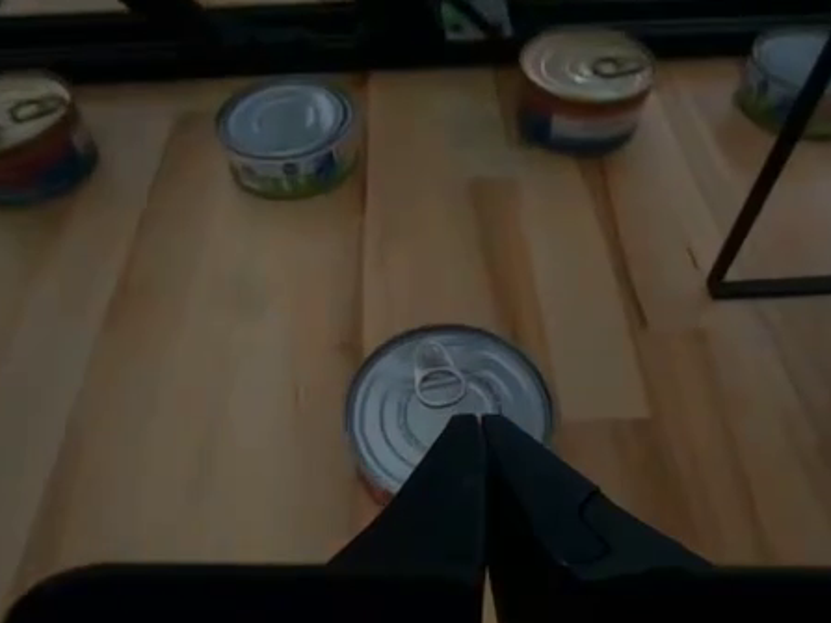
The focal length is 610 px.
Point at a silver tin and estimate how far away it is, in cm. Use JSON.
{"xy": [448, 397], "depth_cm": 24.6}
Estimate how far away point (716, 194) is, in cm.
36.4
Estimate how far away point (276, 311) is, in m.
0.319
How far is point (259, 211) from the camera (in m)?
0.366
